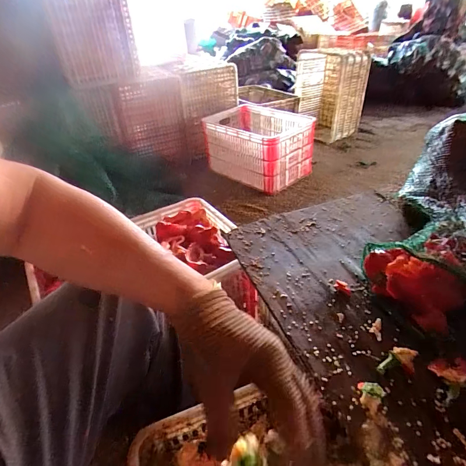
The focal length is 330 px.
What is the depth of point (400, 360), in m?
0.459
